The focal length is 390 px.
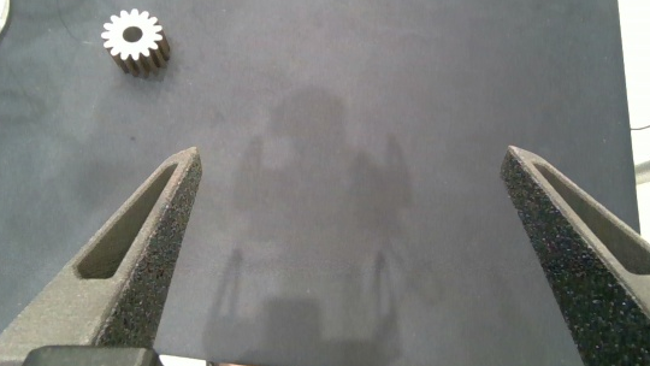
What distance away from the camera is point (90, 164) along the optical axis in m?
0.274

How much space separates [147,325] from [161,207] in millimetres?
27

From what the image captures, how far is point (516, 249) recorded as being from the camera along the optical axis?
300mm

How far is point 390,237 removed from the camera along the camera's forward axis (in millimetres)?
289

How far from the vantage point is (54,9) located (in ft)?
0.984

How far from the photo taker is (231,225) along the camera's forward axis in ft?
0.907

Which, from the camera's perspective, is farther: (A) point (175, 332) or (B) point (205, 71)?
(B) point (205, 71)

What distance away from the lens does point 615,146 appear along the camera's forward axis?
33.3 centimetres

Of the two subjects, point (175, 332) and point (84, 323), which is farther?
point (175, 332)

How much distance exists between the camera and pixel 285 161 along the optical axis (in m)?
0.293

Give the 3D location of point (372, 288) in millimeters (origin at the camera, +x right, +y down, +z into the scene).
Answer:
(33, 75, 279)

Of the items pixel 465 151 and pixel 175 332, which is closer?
pixel 175 332

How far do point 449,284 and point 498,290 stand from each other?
1.49 inches

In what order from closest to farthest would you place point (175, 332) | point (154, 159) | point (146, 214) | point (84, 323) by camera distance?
point (84, 323)
point (146, 214)
point (175, 332)
point (154, 159)

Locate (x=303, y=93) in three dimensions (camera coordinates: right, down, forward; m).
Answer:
(-0.017, -0.071, 0.309)

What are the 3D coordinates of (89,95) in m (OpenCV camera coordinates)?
(-0.176, -0.065, 0.286)

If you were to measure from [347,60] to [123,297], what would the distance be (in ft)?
0.924

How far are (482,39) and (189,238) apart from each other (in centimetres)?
29.3

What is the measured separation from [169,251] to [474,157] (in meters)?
0.270

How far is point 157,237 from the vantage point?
0.296ft

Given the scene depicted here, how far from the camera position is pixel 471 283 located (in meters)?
0.289

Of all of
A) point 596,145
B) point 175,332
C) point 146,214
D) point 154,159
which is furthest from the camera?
point 596,145

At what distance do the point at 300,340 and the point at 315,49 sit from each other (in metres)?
0.222
